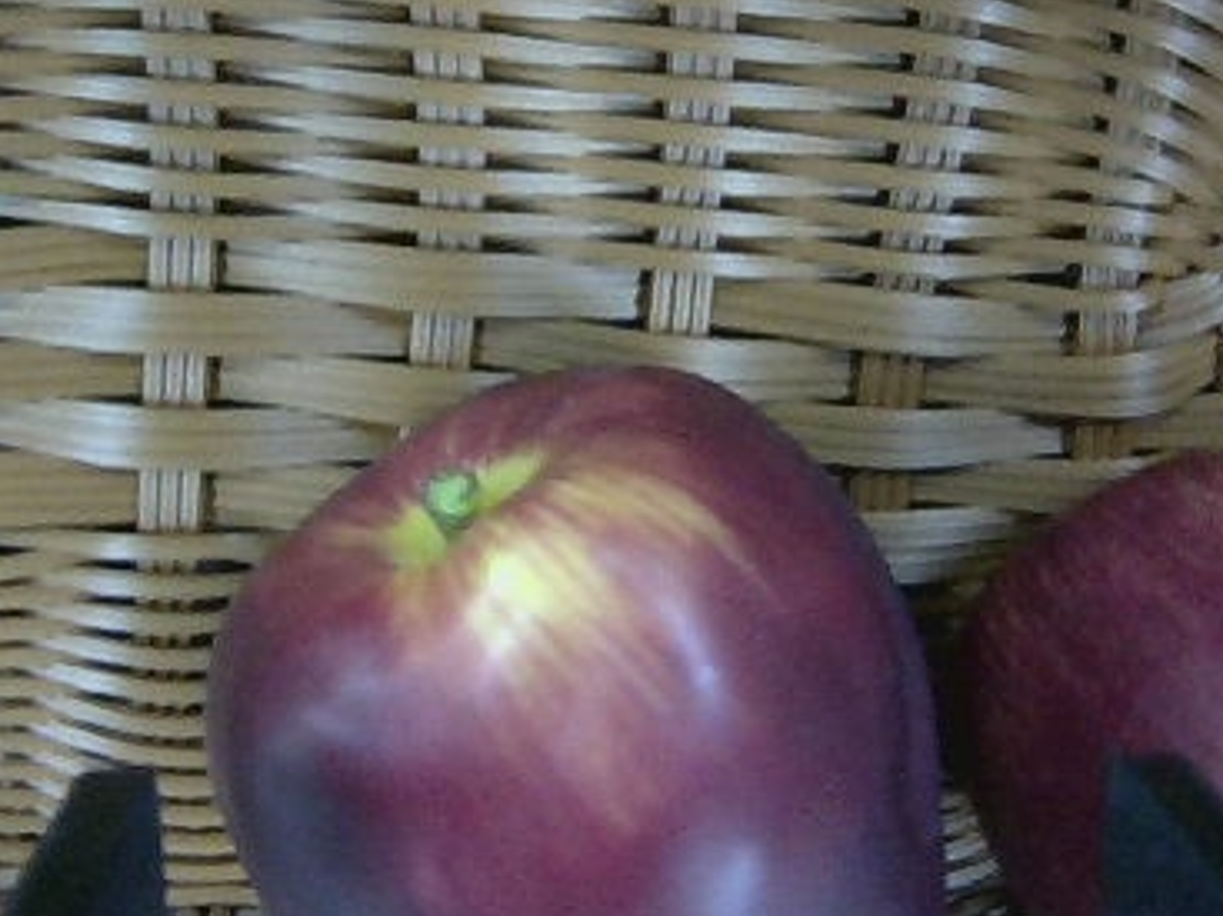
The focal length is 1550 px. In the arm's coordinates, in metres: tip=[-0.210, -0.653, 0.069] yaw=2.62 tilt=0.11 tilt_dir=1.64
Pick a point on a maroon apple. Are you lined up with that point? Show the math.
Maroon apple: at (578, 741)
Going straight down, the gripper lands at: (620, 797)
Error right in the picture ≈ -0.006 m
Error up in the picture ≈ 0.013 m
Picture right, in the arm's axes = (cos(yaw), sin(yaw)) = (cos(2.62), sin(2.62)) = (-0.867, 0.498)
Picture up, in the arm's axes = (-sin(yaw), cos(yaw)) = (-0.498, -0.867)
Move = error right · picture right + error up · picture up = -0.006 · (-0.867, 0.498) + 0.013 · (-0.498, -0.867) = (-0.001, -0.014) m
Goal = tip + move = (-0.210, -0.653) + (-0.001, -0.014) = (-0.211, -0.667) m
Distance to move = √((-0.001)² + (-0.014)²) = 0.014 m
Lined up (within 0.02 m)? 0.014 < 0.02, so yes
